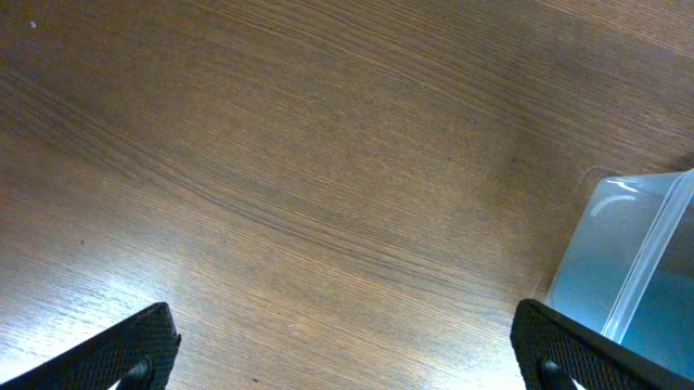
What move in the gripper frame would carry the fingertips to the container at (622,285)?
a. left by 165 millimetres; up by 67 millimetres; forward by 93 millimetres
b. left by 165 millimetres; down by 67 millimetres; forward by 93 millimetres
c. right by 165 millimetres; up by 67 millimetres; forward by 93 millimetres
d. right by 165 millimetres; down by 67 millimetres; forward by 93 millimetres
d
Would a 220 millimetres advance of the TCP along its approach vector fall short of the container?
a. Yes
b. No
b
